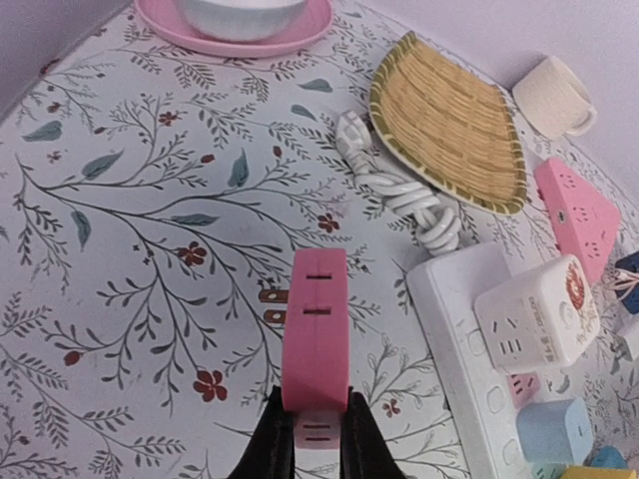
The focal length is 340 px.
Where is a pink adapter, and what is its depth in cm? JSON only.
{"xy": [316, 379], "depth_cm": 7.7}
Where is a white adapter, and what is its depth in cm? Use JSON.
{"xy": [537, 319], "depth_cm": 15.2}
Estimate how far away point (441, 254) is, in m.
0.229
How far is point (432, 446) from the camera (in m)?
0.186
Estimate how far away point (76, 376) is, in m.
0.141
